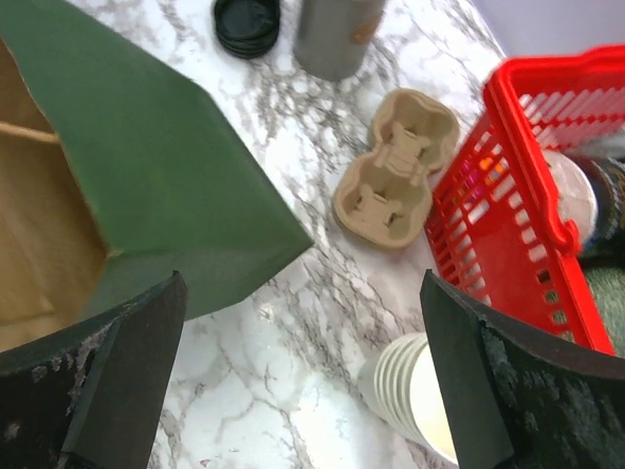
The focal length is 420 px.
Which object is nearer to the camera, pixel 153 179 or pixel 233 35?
pixel 153 179

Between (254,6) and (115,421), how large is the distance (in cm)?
57.1

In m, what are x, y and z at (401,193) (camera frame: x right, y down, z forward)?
(0.108, -0.050, 0.503)

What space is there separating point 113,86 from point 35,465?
24.5cm

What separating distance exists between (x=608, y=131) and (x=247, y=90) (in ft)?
1.402

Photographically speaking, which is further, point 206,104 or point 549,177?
point 206,104

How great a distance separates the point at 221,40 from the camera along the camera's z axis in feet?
1.807

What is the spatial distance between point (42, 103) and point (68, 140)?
2.2 cm

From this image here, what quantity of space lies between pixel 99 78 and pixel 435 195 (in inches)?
13.95

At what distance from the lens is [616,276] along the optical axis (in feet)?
1.232

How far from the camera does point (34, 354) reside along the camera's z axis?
8.3cm

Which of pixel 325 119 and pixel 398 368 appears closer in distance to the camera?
pixel 398 368

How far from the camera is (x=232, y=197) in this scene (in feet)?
0.989

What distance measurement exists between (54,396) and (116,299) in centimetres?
14.9

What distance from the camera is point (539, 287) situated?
0.317 m

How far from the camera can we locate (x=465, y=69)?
2.087 feet

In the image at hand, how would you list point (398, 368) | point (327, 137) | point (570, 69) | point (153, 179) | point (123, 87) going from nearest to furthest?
point (153, 179) < point (123, 87) < point (398, 368) < point (570, 69) < point (327, 137)

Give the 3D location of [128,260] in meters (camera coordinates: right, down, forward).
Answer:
(-0.083, 0.012, 0.189)

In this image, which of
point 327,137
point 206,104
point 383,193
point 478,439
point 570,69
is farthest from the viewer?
point 327,137

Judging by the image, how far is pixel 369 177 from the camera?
50.3cm

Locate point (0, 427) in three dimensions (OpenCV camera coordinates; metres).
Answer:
(-0.048, 0.030, 0.064)

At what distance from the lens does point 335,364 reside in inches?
18.09

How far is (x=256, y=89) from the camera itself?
56.1 cm
